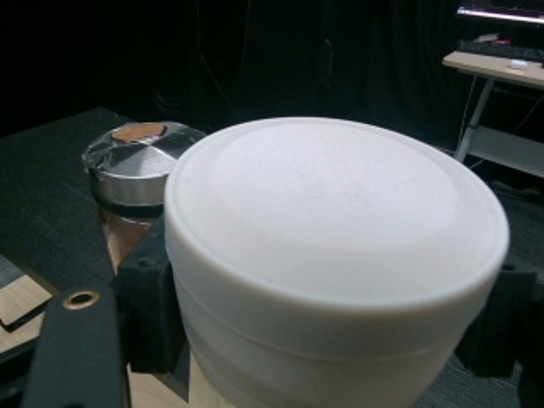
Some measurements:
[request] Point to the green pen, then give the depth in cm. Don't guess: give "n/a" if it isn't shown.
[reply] n/a
[request] Point to a white-lidded jar, then give the depth in cm. Don't guess: give "n/a" if it isn't shown.
[reply] 335,255, 5.6 centimetres
